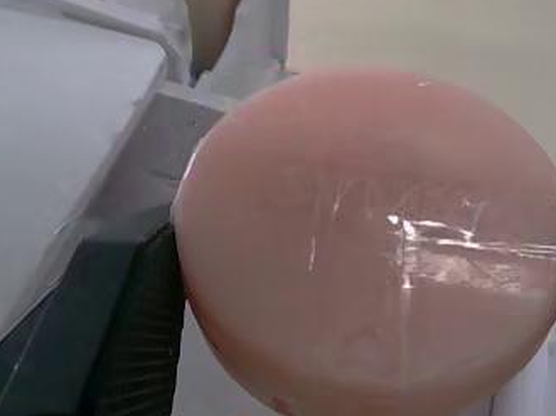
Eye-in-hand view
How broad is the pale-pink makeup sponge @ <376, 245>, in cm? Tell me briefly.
Measured across, the pale-pink makeup sponge @ <376, 245> comes to 5.4 cm.
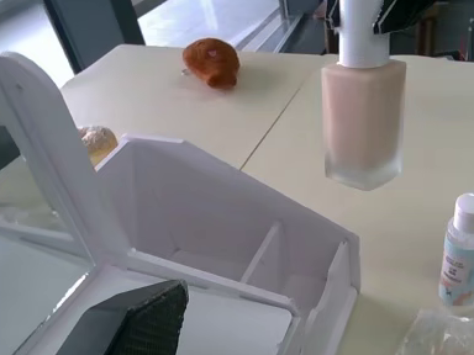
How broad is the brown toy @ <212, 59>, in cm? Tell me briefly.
Measured across, the brown toy @ <212, 59> comes to 8.4 cm.
